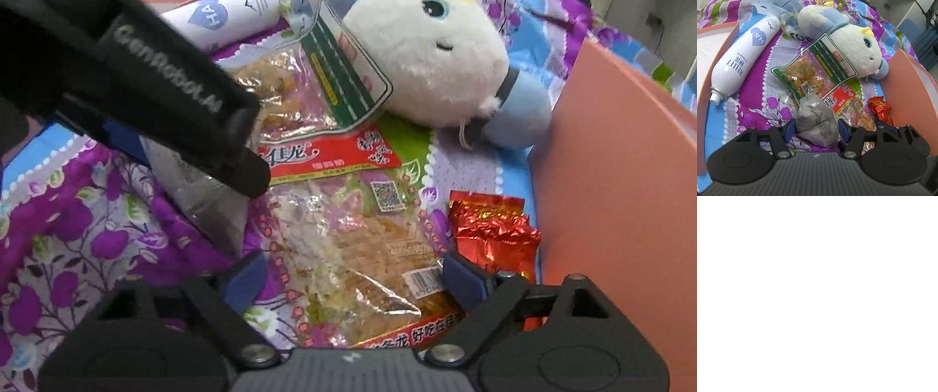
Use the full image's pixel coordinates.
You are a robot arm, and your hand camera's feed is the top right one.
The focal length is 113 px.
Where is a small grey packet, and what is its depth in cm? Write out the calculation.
Pixel: (817, 122)
Edge pixels: (814, 144), (822, 100)
Size in pixels = √((822 − 814)² + (144 − 100)²) = 45 px
Physical size ≈ 5.6 cm
Distance = focal length × physical size / size in pixels = 113 × 5.6 / 45 = 14.1 cm
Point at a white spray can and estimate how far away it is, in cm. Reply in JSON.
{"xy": [746, 55], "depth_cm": 14.8}
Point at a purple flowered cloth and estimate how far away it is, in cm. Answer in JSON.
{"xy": [749, 108], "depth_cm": 14.0}
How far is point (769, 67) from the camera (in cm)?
19.5
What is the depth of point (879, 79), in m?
0.284
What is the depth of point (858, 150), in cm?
6.3
